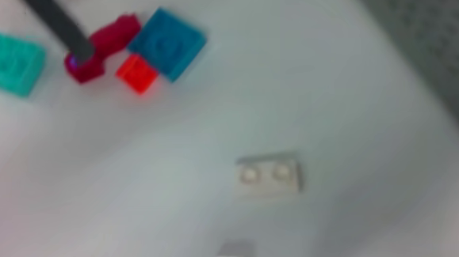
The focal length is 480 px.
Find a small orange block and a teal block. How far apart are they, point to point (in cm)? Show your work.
Small orange block: at (136, 73), depth: about 26.1 cm
Teal block: at (11, 62), depth: about 27.3 cm
Offset in the image plane: about 7.3 cm
Depth offset = 27.3 - 26.1 = 1.2 cm
Total distance = sqrt(offset in the image plane^2 + depth offset^2) = sqrt(7.3^2 + 1.2^2) = 7.4 cm
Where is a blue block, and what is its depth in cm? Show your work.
Pixel: (168, 43)
Opposite edges: (145, 26), (192, 61)
Apparent size = sqrt((192 - 145)^2 + (61 - 26)^2) = 59 px
Actual size: about 3.3 cm
Depth = focal length * actual size / apparent size = 480 * 3.3 / 59 = 26.8 cm
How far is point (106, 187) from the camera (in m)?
0.255
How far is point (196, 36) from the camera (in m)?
0.264
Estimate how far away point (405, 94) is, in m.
0.248
